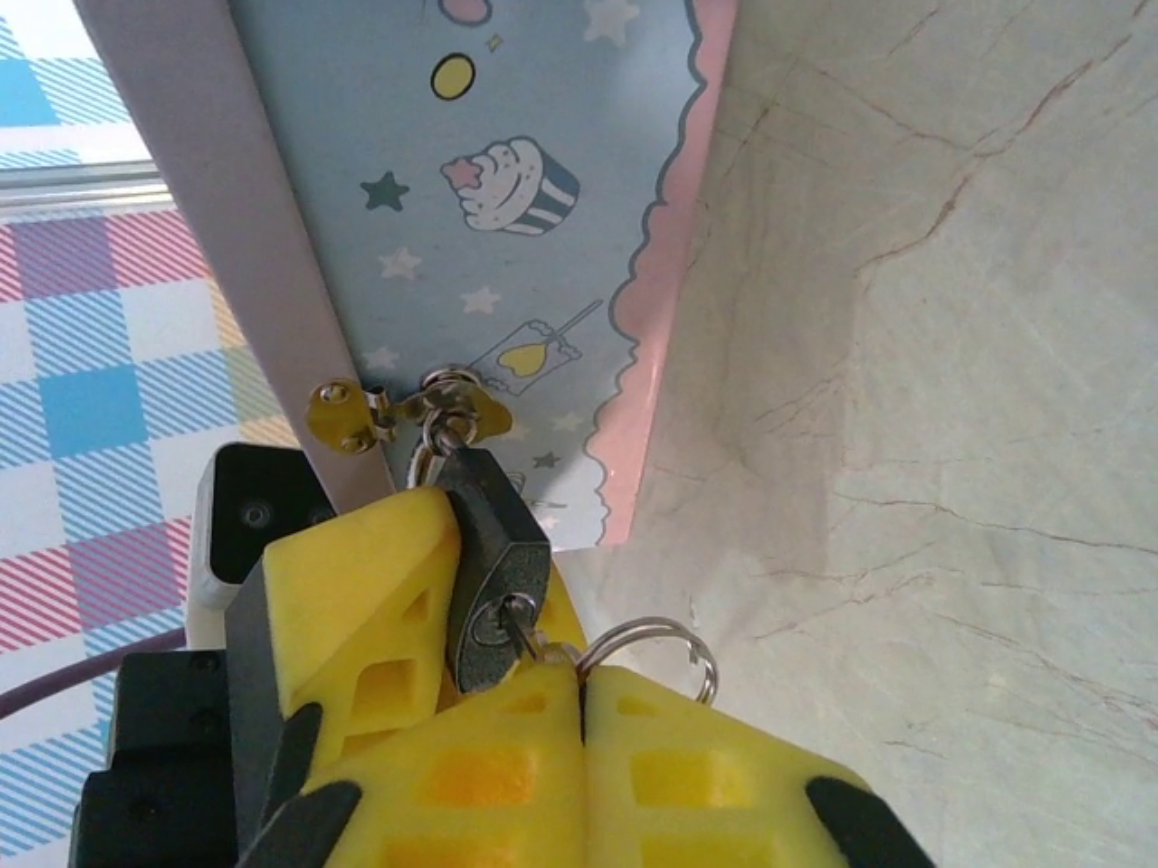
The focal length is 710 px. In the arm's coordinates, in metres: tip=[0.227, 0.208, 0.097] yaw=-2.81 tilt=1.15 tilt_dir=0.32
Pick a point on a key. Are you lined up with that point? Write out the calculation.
Key: pixel (527, 633)
Spot straight below the gripper: (1033, 543)
Error right in the picture ≈ -0.027 m
Error up in the picture ≈ -0.010 m
Picture right, in the arm's axes = (cos(yaw), sin(yaw)) = (cos(-2.81), sin(-2.81)) = (-0.946, -0.326)
Picture up, in the arm's axes = (-sin(yaw), cos(yaw)) = (0.326, -0.946)
Move = error right * picture right + error up * picture up = -0.027 * (-0.946, -0.326) + (-0.010) * (0.326, -0.946) = (0.022, 0.018) m
New position = tip + move = (0.227, 0.208) + (0.022, 0.018) = (0.249, 0.226) m
Length of the move = sqrt(0.022^2 + 0.018^2) = 0.028 m
Lined up (within 0.02 m)? 0.028 >= 0.02, so no
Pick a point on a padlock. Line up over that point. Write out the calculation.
Padlock: pixel (493, 579)
Spot straight below the gripper: (1033, 543)
Error right in the picture ≈ -0.027 m
Error up in the picture ≈ 0.003 m
Picture right, in the arm's axes = (cos(yaw), sin(yaw)) = (cos(-2.81), sin(-2.81)) = (-0.946, -0.326)
Picture up, in the arm's axes = (-sin(yaw), cos(yaw)) = (0.326, -0.946)
Move = error right * picture right + error up * picture up = -0.027 * (-0.946, -0.326) + 0.003 * (0.326, -0.946) = (0.027, 0.006) m
New position = tip + move = (0.227, 0.208) + (0.027, 0.006) = (0.254, 0.214) m
Length of the move = sqrt(0.027^2 + 0.006^2) = 0.028 m
Lined up before moving (within 0.02 m)? 0.028 >= 0.02, so no
